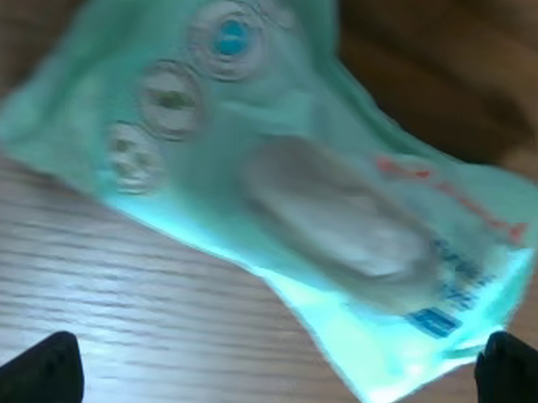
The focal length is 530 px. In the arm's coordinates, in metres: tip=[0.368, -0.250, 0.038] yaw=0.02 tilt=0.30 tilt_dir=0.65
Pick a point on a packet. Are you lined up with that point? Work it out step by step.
Packet: at (290, 194)
Where the gripper would land: (230, 259)
Gap right in the image: about 0.007 m
Gap up in the image: about 0.028 m
Image right, in the arm's axes = (cos(yaw), sin(yaw)) = (cos(0.02), sin(0.02)) = (1.000, 0.020)
Image up, in the arm's axes = (-sin(yaw), cos(yaw)) = (-0.020, 1.000)
Move = gap right * image right + gap up * image up = 0.007 * (1.000, 0.020) + 0.028 * (-0.020, 1.000) = (0.006, 0.028) m
New position = tip + move = (0.368, -0.250) + (0.006, 0.028) = (0.374, -0.222) m
Distance to move = sqrt(0.006^2 + 0.028^2) = 0.029 m
Lined up (within 0.02 m)? 0.029 >= 0.02, so no
